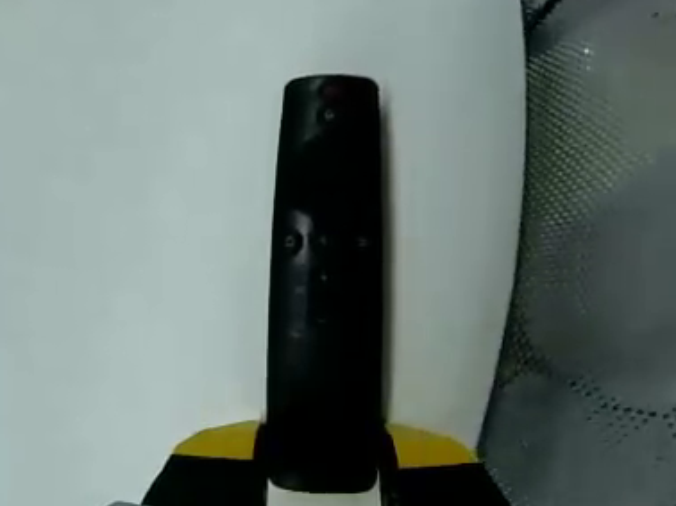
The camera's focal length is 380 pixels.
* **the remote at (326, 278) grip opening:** 3.6 cm
